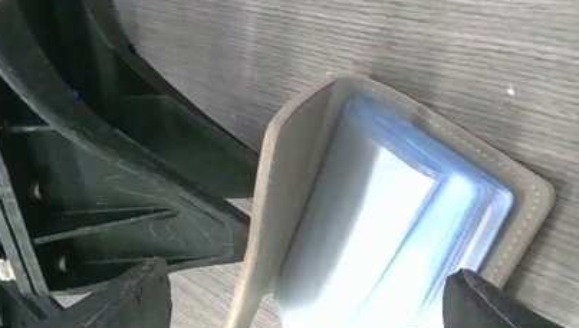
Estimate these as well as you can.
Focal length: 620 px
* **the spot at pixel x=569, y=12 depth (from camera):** 0.183 meters
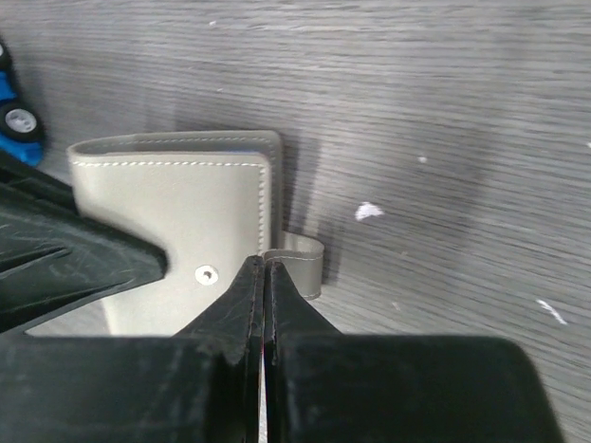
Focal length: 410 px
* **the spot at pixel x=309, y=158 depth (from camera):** 0.158 meters
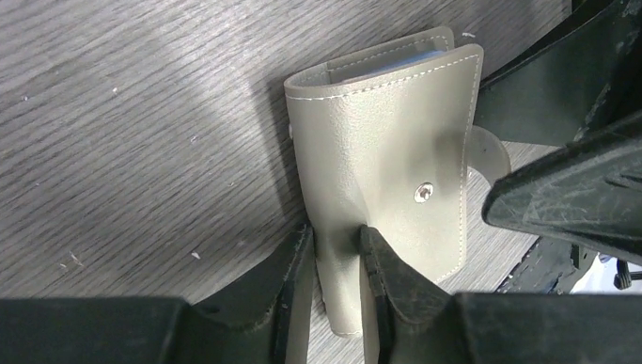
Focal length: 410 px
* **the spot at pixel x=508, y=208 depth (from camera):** 0.120 meters
